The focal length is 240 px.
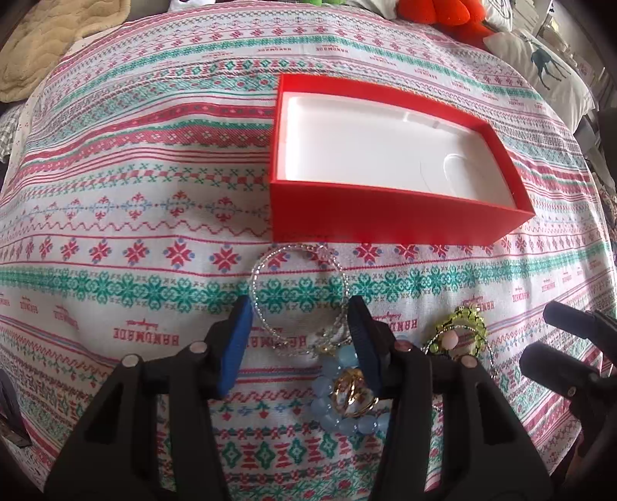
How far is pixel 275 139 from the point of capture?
103 millimetres

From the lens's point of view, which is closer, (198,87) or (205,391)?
(205,391)

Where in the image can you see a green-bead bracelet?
(461,324)

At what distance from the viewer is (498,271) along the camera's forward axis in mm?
145

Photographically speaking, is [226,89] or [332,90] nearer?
[332,90]

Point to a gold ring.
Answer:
(347,401)

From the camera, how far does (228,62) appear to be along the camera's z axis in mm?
183

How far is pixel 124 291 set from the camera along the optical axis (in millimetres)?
107

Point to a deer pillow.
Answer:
(540,73)

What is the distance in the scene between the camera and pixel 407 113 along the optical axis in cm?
14.2

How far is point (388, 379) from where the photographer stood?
0.217 ft

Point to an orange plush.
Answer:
[443,15]

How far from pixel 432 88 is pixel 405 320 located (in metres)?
0.304

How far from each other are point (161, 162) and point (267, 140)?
83 millimetres

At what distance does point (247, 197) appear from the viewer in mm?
152

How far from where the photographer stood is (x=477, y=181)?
0.443ft

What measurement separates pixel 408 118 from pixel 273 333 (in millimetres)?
170

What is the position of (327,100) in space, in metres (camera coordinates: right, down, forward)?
(0.019, -0.096, 0.137)

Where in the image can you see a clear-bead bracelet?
(266, 269)

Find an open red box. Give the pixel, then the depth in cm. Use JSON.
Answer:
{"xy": [401, 215], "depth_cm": 11.2}

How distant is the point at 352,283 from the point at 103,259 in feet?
0.503

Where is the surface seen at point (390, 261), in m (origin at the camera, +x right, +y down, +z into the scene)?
(0.058, 0.011, 0.142)
